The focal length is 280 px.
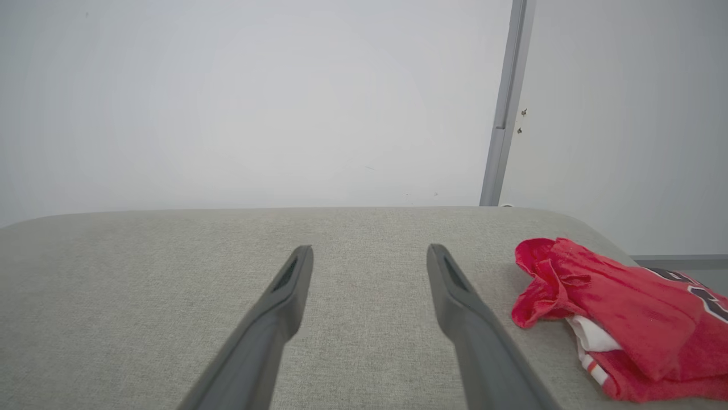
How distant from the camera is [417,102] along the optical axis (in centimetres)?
57.7

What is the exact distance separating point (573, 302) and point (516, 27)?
1.720ft

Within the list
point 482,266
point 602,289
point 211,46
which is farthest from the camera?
point 211,46

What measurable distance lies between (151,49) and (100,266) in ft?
1.439

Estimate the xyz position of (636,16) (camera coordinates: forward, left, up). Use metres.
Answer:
(0.505, -0.533, 0.363)

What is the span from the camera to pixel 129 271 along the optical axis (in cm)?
32.5

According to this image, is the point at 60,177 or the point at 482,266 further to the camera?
the point at 60,177

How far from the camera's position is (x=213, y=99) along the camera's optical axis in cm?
57.9

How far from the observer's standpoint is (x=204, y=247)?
0.361 meters

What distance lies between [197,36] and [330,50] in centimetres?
25.5

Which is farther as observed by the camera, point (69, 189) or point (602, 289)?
point (69, 189)

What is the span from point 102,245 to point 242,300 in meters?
0.274

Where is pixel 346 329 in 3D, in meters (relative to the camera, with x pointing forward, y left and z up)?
(0.244, 0.014, -0.111)

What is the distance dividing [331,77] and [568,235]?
19.20 inches

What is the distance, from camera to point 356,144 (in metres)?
0.620

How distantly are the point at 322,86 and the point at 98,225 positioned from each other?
1.522ft

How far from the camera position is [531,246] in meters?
0.262

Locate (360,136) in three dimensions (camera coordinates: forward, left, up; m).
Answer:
(0.612, 0.004, 0.145)

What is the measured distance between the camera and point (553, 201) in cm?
69.0

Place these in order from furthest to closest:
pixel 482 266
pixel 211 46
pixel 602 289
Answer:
pixel 211 46
pixel 482 266
pixel 602 289

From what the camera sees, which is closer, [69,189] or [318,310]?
[318,310]

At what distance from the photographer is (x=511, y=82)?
0.557 m

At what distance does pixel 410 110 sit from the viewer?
586 mm
